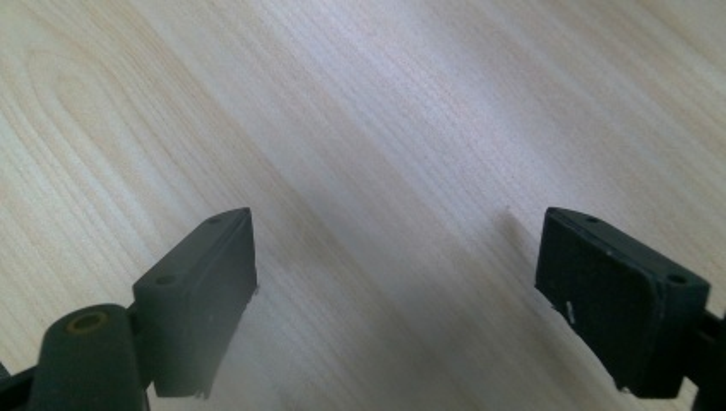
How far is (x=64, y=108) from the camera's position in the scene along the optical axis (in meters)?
0.125

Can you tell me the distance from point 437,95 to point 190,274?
89mm

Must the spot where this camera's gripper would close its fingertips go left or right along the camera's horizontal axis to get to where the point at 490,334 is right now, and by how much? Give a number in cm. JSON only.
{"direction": "right", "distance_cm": 3.1}

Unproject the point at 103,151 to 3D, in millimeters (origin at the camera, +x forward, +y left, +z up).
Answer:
(124, 87, 18)

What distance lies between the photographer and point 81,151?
0.409ft

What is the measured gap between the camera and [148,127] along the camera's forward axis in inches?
4.86

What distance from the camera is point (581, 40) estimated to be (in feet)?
0.380

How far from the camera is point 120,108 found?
124 millimetres

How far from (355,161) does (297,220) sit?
0.087 feet

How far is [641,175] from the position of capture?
114 millimetres

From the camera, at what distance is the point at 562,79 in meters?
0.116

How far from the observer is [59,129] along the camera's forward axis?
0.125 metres

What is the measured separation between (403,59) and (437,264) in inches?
2.61

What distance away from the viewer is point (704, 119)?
113mm

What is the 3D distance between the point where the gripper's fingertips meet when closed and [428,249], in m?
0.015

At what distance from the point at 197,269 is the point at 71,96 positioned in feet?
0.333

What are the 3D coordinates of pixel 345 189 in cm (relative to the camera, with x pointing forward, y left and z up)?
(11.9, 0.6, 0.5)

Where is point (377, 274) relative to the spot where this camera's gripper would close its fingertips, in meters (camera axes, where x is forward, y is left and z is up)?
(0.005, 0.004, -0.016)

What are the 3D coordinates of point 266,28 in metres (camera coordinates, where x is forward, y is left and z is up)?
(0.121, 0.031, 0.058)

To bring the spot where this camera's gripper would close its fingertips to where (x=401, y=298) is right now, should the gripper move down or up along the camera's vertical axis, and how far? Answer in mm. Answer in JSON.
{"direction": "down", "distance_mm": 23}

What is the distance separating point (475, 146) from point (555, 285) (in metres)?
0.049
